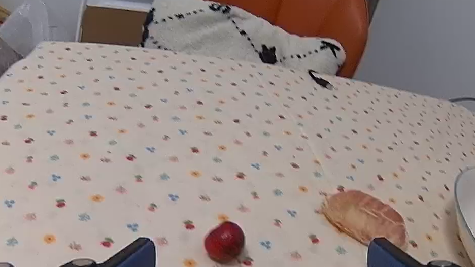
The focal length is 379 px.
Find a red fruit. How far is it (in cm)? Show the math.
Pixel: (224, 242)
Endpoints: (208, 256), (243, 232)
Span in pixels = sqrt((243 - 208)^2 + (256 - 232)^2) = 42 px
Actual span ≈ 2.6 cm
Depth = focal length * actual span / span in pixels = 379 * 2.6 / 42 = 23.5 cm
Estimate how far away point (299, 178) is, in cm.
32.3
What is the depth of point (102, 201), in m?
0.240
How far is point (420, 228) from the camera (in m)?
0.308
